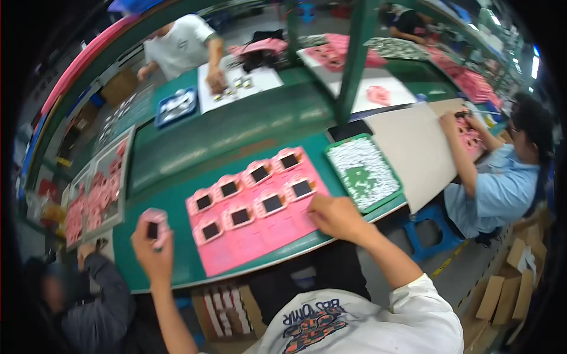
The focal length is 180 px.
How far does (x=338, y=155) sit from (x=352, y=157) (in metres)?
0.045

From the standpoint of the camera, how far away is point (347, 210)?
1.176ft

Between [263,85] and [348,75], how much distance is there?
0.414m

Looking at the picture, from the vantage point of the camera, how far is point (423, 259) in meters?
0.917

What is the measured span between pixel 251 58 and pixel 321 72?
37.4 cm

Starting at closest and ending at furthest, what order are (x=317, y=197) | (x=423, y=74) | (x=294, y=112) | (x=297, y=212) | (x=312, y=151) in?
(x=317, y=197), (x=297, y=212), (x=312, y=151), (x=294, y=112), (x=423, y=74)

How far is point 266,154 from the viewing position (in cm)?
51.6

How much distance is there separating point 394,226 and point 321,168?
3.270ft

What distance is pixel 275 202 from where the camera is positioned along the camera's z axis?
45.2 cm

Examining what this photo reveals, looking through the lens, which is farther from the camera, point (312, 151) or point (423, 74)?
point (423, 74)

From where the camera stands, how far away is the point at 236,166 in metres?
0.504

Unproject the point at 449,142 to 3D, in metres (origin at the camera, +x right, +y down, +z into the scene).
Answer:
(0.644, -0.166, 0.507)

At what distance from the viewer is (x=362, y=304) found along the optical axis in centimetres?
41.0

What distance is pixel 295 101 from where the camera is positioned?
2.128ft

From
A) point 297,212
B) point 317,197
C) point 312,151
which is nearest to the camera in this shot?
point 317,197

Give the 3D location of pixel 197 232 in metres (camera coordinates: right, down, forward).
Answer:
(-0.241, 0.125, 0.420)

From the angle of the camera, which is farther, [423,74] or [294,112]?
[423,74]

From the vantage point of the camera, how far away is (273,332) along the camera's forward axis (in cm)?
37.3

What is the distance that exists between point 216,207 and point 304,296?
0.376m

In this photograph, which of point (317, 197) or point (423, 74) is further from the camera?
point (423, 74)

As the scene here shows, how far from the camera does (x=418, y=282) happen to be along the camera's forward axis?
0.285 meters

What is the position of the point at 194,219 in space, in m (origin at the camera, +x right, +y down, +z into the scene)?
(-0.258, 0.096, 0.439)

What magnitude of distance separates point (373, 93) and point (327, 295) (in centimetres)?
70.0
